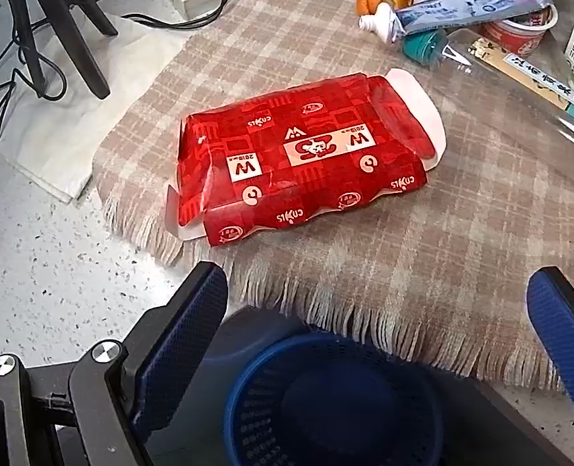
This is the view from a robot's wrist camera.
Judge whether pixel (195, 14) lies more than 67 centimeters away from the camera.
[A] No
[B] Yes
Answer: [A] No
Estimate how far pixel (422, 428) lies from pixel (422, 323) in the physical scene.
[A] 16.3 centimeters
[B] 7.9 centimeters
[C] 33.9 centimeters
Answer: [C] 33.9 centimeters
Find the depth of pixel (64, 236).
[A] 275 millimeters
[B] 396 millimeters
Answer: [A] 275 millimeters
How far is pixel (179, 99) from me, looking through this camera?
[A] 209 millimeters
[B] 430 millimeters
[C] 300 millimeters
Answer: [C] 300 millimeters
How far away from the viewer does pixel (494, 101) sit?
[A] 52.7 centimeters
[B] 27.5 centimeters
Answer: [B] 27.5 centimeters
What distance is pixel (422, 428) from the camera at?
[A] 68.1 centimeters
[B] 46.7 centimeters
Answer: [B] 46.7 centimeters
